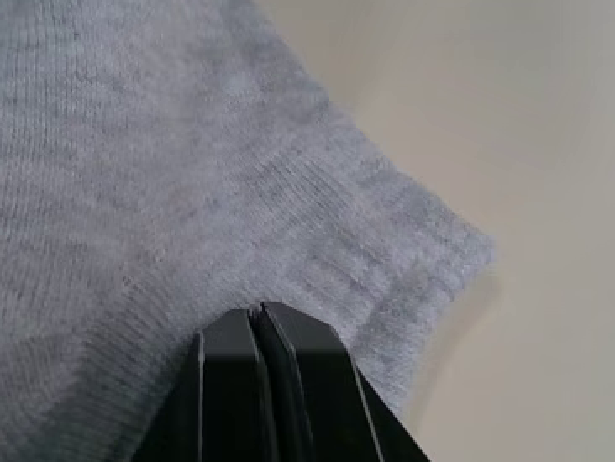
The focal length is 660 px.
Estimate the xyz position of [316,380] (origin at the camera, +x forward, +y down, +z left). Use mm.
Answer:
(70, 16, -1)

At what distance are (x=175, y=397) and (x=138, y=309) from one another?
0.024 meters

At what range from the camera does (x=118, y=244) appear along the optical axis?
88mm

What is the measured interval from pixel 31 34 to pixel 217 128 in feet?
0.106

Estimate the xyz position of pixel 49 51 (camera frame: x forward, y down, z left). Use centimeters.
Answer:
(9.4, -2.6, 3.8)

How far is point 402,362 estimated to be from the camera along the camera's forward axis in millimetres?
104

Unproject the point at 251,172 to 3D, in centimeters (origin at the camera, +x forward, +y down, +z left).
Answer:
(11.0, -1.0, 1.0)

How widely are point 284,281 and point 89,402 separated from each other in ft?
0.119

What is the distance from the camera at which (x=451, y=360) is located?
109mm

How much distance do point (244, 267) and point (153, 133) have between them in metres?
0.025

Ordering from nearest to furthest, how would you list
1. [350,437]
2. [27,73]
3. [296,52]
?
[350,437]
[27,73]
[296,52]

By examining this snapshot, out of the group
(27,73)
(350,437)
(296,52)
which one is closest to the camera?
(350,437)

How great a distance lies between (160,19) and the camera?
0.106m

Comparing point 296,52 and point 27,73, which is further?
point 296,52

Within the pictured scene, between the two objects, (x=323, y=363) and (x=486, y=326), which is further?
(x=486, y=326)

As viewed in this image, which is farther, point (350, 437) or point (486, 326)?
point (486, 326)

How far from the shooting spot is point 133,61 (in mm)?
100

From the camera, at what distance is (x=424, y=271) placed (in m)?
0.110

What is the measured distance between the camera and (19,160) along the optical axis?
83 millimetres

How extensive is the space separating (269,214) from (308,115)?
0.022 meters

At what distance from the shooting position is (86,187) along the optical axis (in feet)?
0.287

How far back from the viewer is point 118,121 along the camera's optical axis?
95 mm
